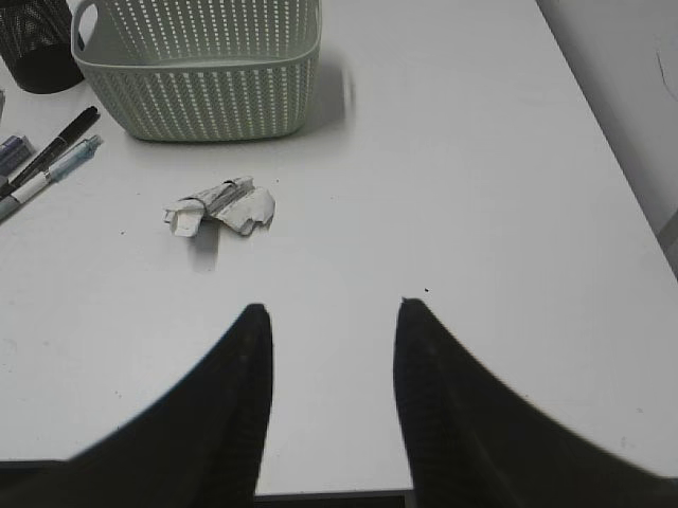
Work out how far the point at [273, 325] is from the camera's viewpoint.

37.5 cm

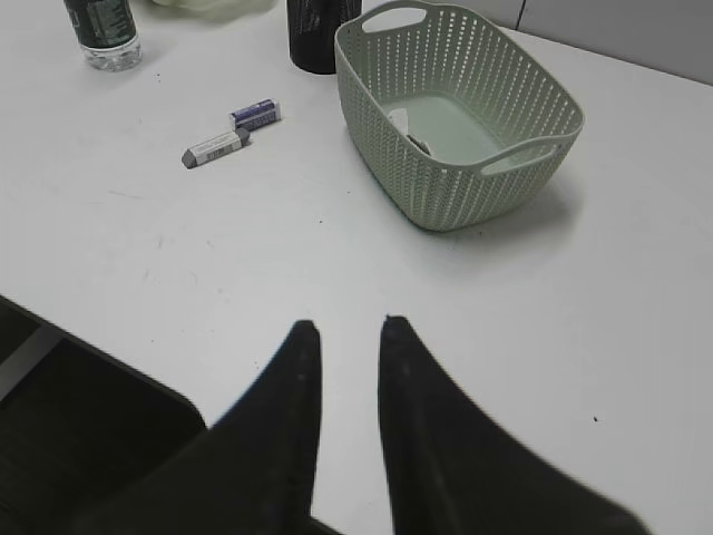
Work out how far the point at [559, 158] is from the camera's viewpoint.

41.5 cm

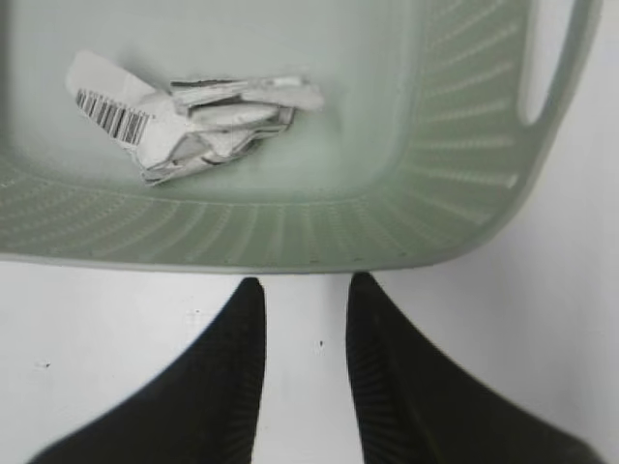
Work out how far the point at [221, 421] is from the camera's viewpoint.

6.6 cm

